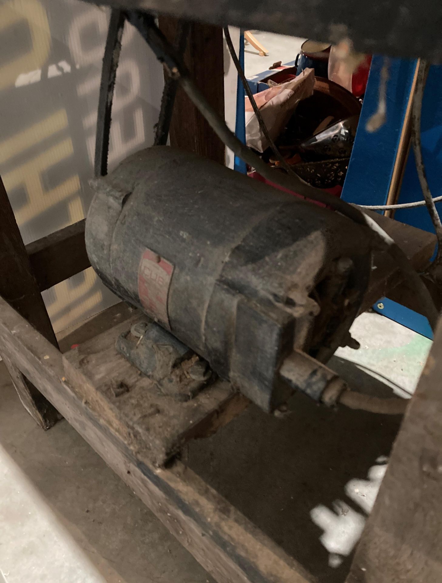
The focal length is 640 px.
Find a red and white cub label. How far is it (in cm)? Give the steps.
Location: (154, 285)
Edges: (149, 249), (161, 323)
Size in the image = √((161 − 149)² + (323 − 249)²) = 75 px
Real size ≈ 7.1 cm
Depth = focal length × real size ÷ size in the image = 640 × 7.1 ÷ 75 = 60.6 cm
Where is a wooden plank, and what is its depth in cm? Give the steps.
Location: (145, 399)
Edges: (65, 357), (214, 432)
Size in the image = √((214 − 65)² + (432 − 357)²) = 167 px
Real size ≈ 15.9 cm
Depth = focal length × real size ÷ size in the image = 640 × 15.9 ÷ 167 = 60.9 cm
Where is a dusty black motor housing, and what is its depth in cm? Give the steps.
Location: (227, 265)
Edges: (92, 186), (346, 330)
Size in the image = √((346 − 92)² + (330 − 186)²) = 292 px
Real size ≈ 26.2 cm
Depth = focal length × real size ÷ size in the image = 640 × 26.2 ÷ 292 = 57.4 cm
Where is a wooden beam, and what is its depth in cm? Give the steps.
Location: (206, 82)
Edges: (198, 22), (200, 154)
Size in the image = √((200 − 198)² + (154 − 22)²) = 132 px
Real size ≈ 17.4 cm
Depth = focal length × real size ÷ size in the image = 640 × 17.4 ÷ 132 = 84.4 cm
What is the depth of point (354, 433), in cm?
95.1
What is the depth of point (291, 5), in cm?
36.5
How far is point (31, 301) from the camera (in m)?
0.86
